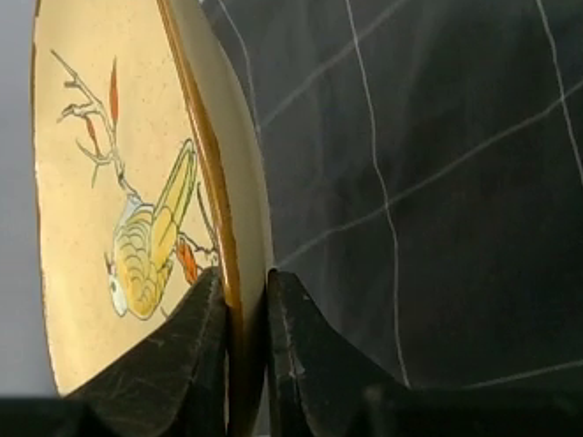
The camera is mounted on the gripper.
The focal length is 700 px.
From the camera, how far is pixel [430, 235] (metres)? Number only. 0.309
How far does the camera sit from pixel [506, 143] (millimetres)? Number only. 280
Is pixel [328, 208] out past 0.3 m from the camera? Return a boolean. True
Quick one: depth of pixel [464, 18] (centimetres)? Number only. 30.4
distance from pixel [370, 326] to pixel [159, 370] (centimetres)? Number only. 25.6
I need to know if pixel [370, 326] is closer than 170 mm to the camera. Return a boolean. False
